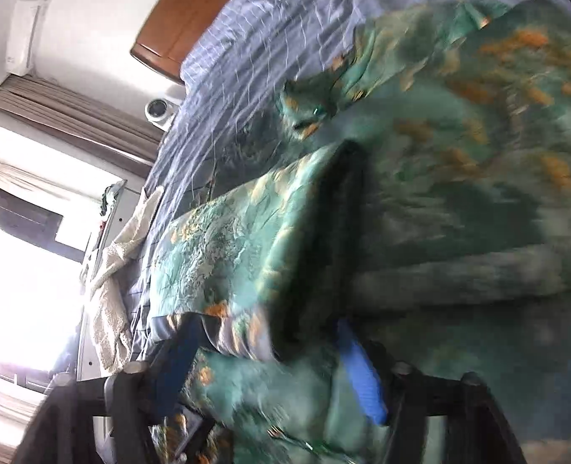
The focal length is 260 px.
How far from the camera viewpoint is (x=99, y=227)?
1.979 meters

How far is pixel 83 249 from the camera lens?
212.7 centimetres

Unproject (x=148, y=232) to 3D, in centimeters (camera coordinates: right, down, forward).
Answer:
(-35.2, -0.4, 60.3)

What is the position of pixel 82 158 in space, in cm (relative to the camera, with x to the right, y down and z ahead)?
(-168.6, -66.0, 160.8)

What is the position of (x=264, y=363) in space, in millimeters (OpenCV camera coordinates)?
(-15, 96, 172)

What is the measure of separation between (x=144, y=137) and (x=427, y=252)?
7.839ft

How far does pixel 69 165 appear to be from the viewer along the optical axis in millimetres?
1630

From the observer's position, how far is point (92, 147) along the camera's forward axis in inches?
64.85

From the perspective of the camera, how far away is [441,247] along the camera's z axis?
0.100 metres

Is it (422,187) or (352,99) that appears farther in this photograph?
(352,99)

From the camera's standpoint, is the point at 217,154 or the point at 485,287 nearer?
the point at 485,287

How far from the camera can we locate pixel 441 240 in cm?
10.1

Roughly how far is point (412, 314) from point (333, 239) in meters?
0.058

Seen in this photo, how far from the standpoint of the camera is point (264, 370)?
16.8cm

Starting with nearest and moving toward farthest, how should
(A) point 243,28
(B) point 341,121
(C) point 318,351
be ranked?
(C) point 318,351 → (B) point 341,121 → (A) point 243,28

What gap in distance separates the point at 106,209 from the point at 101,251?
47.4 centimetres

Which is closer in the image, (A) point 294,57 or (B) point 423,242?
(B) point 423,242

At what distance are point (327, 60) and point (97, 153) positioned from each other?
220.3 centimetres

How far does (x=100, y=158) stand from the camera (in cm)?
174.1

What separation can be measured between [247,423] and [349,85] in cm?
31.3

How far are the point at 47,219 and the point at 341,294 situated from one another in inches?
121.57

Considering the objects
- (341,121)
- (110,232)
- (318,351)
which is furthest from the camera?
(110,232)

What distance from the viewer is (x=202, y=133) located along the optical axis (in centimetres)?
59.7
